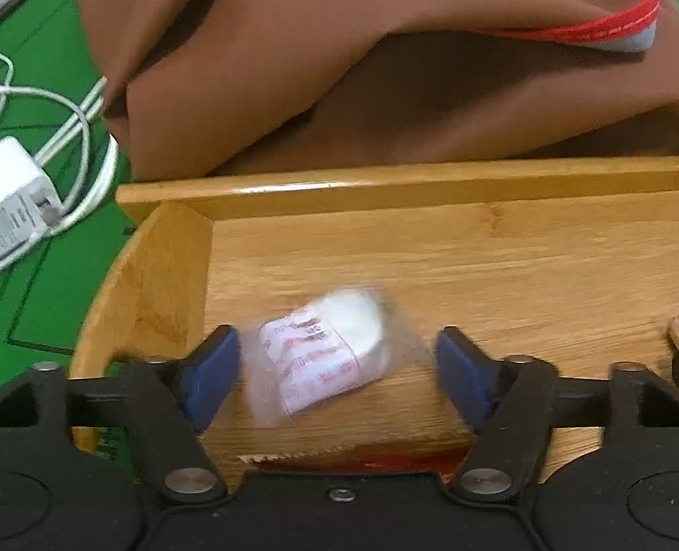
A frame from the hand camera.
Q1. Do you think pixel (x=211, y=293) or pixel (x=321, y=1) is closer to the camera? Reply in plain English.
A1. Pixel (x=321, y=1), I think.

Q2. Estimate the extra distance from the camera to pixel (x=602, y=130) compared with pixel (x=241, y=513). In centimetres, please. Reply in plain English.
A2. 14.8 cm.

Q3. If you stretched a string from pixel (x=424, y=136) straight to pixel (x=129, y=296), how long would it be (centimetres)? Reply in plain English.
A3. About 13.9 cm.

Q4. Check whether pixel (x=424, y=136) lies at a greater depth than pixel (x=129, y=296). Reply YES or NO.
A4. YES

Q5. how far away is pixel (x=147, y=271) from the camera in this shot
In centimetres, please. Reply in plain English.
A5. I'd say 17.7 cm.

